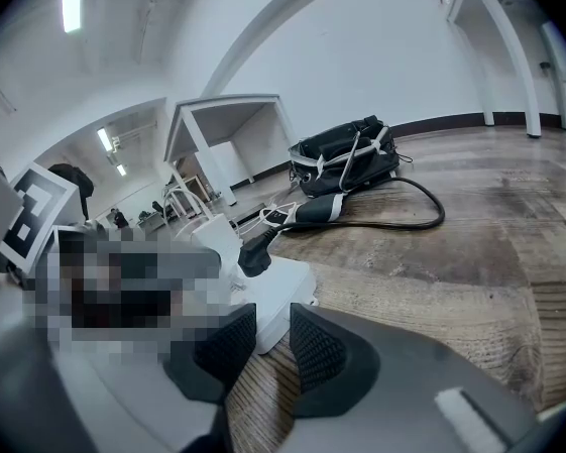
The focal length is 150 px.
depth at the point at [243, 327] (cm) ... 9
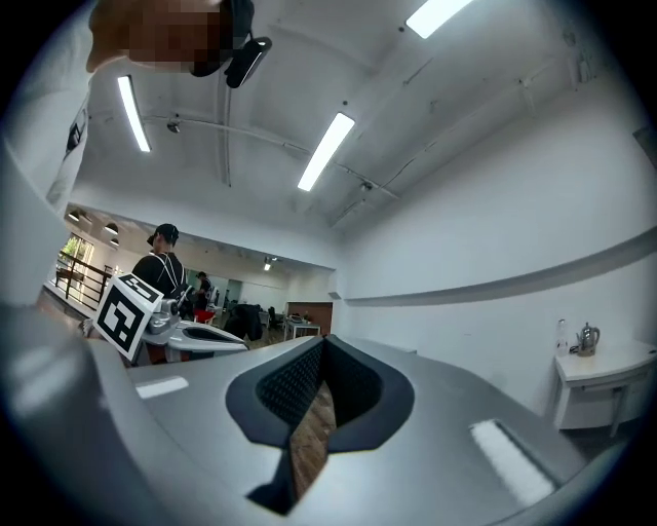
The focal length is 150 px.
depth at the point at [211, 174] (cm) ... 260
